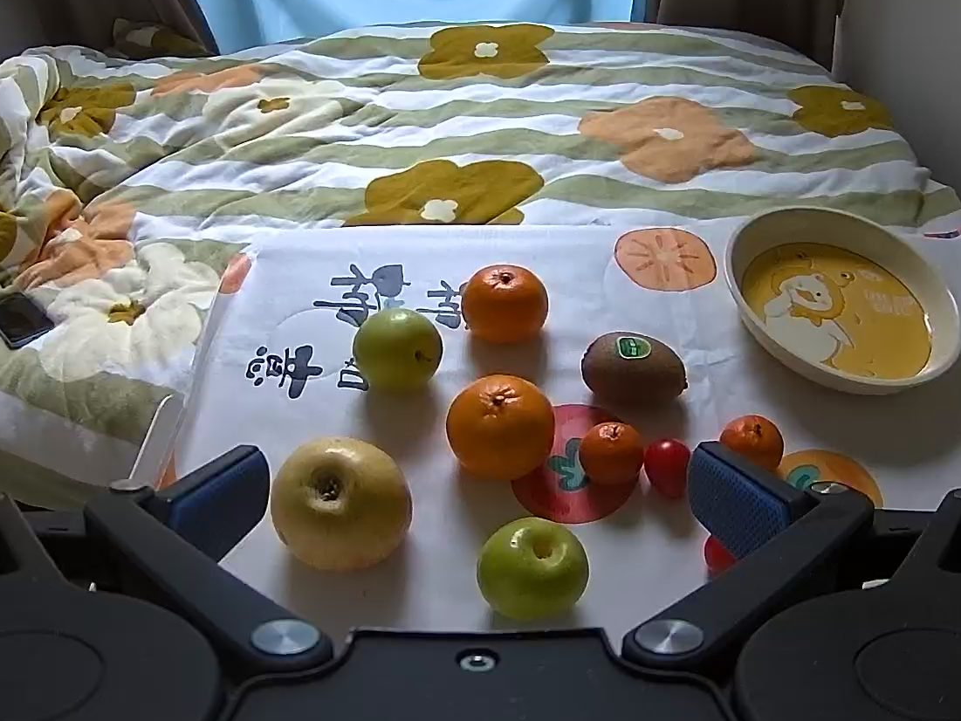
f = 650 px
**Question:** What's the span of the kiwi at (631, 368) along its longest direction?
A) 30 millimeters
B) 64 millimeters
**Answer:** B

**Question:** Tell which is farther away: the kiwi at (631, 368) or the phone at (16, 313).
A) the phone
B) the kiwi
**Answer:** A

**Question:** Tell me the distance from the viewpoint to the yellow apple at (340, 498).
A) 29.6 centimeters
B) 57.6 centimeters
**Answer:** A

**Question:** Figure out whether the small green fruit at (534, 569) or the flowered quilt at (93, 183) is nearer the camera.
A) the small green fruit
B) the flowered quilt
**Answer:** A

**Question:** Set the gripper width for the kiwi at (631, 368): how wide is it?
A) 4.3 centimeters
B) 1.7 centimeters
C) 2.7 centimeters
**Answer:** A

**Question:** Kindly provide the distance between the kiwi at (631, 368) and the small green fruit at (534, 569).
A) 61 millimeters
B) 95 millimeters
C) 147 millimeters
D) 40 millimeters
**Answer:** C

